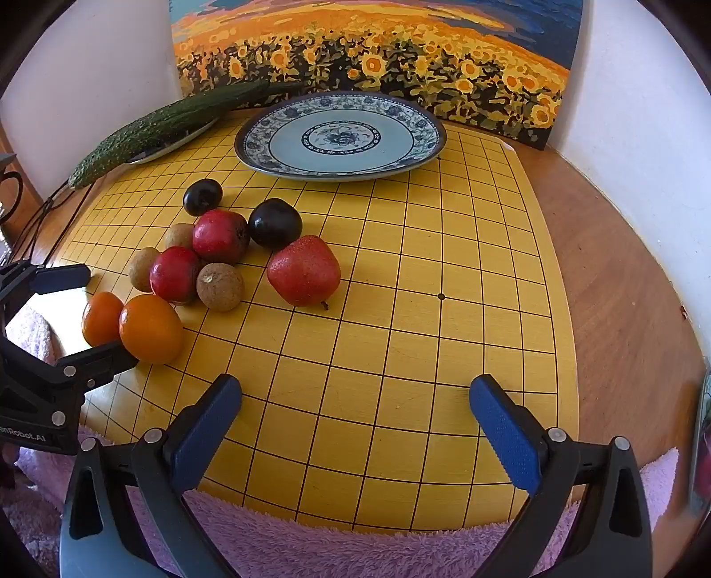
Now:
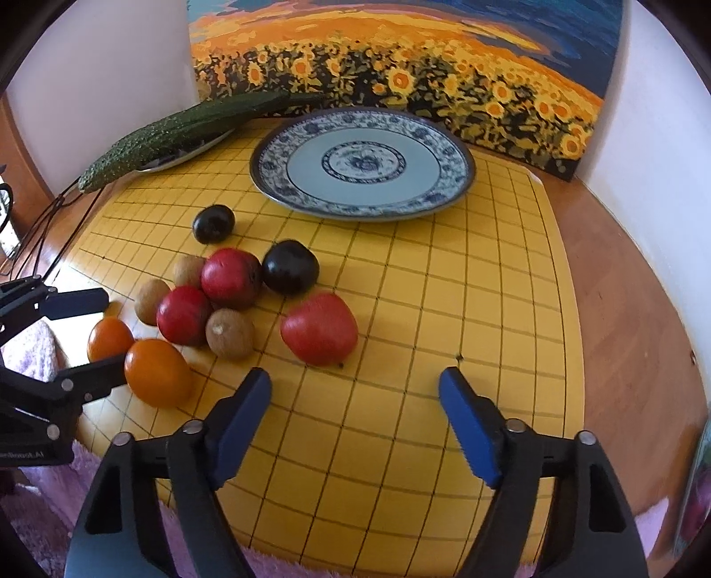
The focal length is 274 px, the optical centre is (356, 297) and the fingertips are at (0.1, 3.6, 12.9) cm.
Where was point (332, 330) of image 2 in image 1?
[316, 267]
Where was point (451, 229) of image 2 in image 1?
[425, 188]
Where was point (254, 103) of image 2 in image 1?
[236, 93]
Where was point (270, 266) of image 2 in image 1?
[256, 221]
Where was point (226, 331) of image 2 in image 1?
[216, 279]
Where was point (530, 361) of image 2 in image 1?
[513, 300]
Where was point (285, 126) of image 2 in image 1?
[266, 112]
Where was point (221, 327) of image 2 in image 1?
[211, 276]
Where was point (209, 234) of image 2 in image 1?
[198, 205]
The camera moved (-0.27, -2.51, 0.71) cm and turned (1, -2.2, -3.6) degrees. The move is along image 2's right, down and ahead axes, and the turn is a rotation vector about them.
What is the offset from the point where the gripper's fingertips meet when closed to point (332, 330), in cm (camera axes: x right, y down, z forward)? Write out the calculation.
Same point in image 1: (316, 267)
Lens distortion: small
Without the rotation = (316, 267) rotated by (-1, 2.2, 3.6) degrees = (329, 270)
Parallax in y = 270 − 330 = -60 px
Pixels from centre = 270 − 297 = -27 px
Depth = (focal length × move down − pixels from centre × move ahead) / parallax = (274 × (-2.51) − (-27) × 0.71) / (-60) = (-687.74 − (-19.17)) / (-60) = -668.57 / (-60) = 11.1 cm
Right of the camera = (x − centre x) × depth / focal length = (332 − 356) × 11.1 / 274 = -1.0 cm
Down from the camera = (y − centre y) × depth / focal length = (330 − 297) × 11.1 / 274 = 1.3 cm
Offset = (right, down, depth) − fingertips = (-1.0, 1.3, 11.1) − (0.1, 3.6, 12.9) = (-1.1, -2.3, -1.8) cm
If I closed now, would that point be between the fingertips? no
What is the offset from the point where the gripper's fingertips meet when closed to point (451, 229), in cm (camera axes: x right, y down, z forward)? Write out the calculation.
Same point in image 1: (425, 188)
Lens distortion: too large to triangulate
Depth ≈ 17.0 cm
Right of the camera ≈ 6.3 cm
Down from the camera ≈ -4.5 cm
Offset = (right, down, depth) − fingertips = (6.3, -4.5, 17.0) − (0.1, 3.6, 12.9) = (6.2, -8.1, 4.1) cm
If I closed now, would that point be between the fingertips? no
